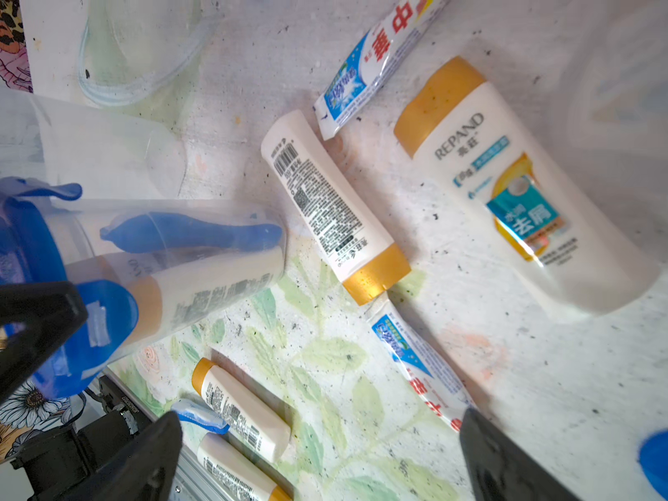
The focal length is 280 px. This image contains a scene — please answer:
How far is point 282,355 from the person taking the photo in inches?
9.84

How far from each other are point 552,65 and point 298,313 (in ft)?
0.672

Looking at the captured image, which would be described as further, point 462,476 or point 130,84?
point 130,84

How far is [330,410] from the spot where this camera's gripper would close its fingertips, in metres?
0.158

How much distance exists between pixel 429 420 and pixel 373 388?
0.042 meters

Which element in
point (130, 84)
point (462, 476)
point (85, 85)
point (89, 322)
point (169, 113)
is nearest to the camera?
point (89, 322)

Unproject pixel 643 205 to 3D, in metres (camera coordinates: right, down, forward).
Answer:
(0.131, -0.018, 0.128)

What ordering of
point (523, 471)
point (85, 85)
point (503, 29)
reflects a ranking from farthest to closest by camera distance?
point (85, 85), point (503, 29), point (523, 471)

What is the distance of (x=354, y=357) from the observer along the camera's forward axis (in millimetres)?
212

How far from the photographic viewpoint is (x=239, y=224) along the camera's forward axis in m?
0.189

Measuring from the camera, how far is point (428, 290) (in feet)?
0.582

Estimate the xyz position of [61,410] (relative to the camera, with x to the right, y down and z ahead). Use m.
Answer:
(-0.626, 0.341, 0.595)

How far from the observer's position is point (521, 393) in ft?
0.531

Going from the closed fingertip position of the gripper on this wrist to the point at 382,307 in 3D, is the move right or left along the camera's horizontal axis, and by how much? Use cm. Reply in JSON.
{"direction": "right", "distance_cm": 3.6}

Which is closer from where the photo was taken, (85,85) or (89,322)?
(89,322)

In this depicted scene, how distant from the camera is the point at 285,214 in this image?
0.729 ft

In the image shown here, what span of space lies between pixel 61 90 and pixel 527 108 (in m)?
0.533

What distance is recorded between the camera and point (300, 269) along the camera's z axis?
224 millimetres

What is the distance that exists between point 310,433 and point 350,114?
0.810ft

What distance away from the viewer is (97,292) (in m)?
0.103

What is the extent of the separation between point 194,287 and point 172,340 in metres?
0.249

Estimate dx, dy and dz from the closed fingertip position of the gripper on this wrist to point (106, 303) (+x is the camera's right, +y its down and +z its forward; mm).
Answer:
(-85, -35, 12)

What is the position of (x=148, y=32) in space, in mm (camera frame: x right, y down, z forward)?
(-175, -191, 263)

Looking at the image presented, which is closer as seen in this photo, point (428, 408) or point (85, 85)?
point (428, 408)

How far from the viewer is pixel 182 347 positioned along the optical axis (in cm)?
33.1

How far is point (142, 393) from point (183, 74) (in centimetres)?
42.4

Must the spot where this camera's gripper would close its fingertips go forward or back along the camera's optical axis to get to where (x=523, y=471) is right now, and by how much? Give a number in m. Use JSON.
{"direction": "back", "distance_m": 0.025}
